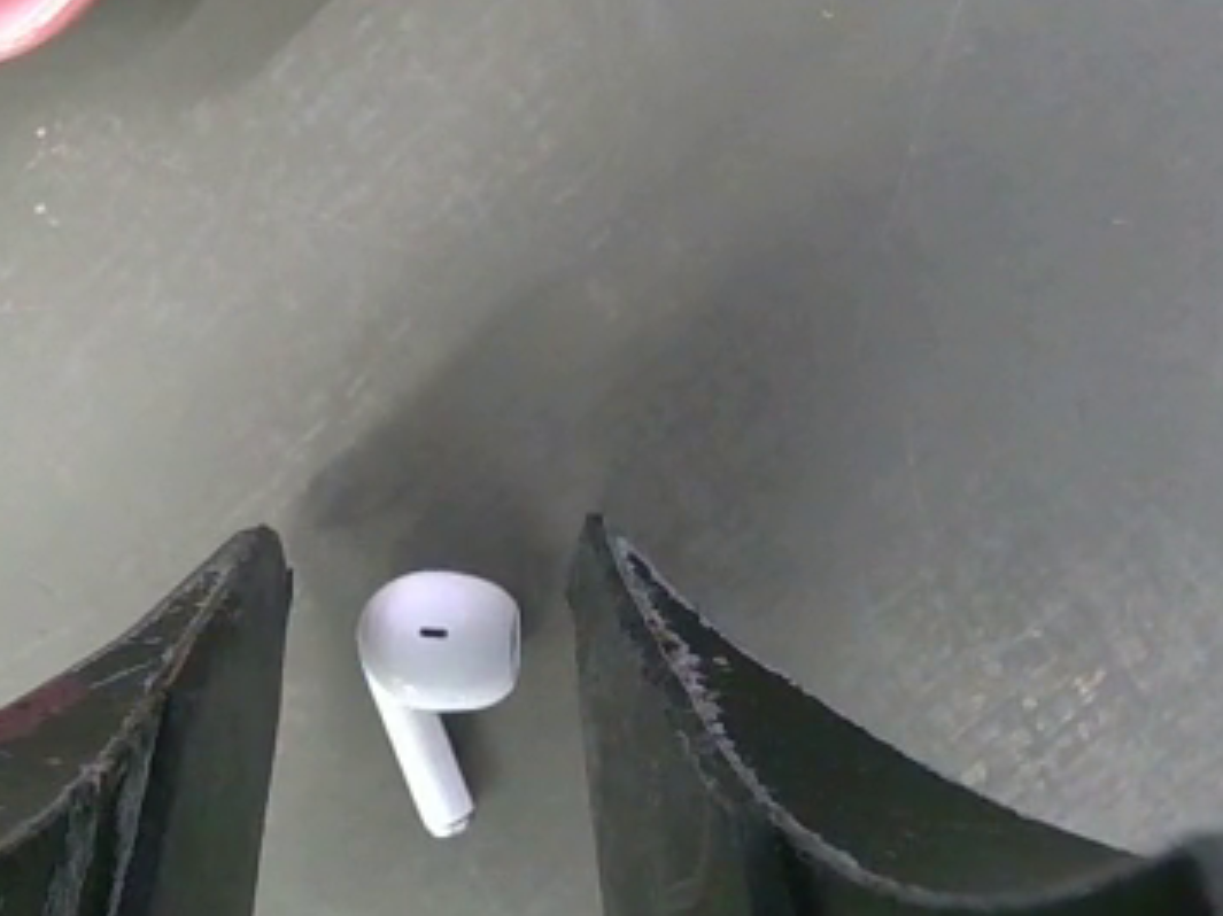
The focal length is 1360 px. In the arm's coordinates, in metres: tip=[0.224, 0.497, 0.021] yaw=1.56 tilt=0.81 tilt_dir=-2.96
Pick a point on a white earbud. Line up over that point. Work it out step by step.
White earbud: at (439, 631)
Where the gripper would land: (432, 557)
Offset right in the picture ≈ 0.002 m
Offset up in the picture ≈ -0.007 m
Picture right, in the arm's axes = (cos(yaw), sin(yaw)) = (cos(1.56), sin(1.56)) = (0.011, 1.000)
Picture up, in the arm's axes = (-sin(yaw), cos(yaw)) = (-1.000, 0.011)
Move = offset right × picture right + offset up × picture up = 0.002 × (0.011, 1.000) + (-0.007) × (-1.000, 0.011) = (0.007, 0.002) m
Goal = tip + move = (0.224, 0.497) + (0.007, 0.002) = (0.231, 0.499) m
Distance to move = √(0.007² + 0.002²) = 0.007 m
Lined up to begin with (within 0.02 m)? 0.007 < 0.02, so yes
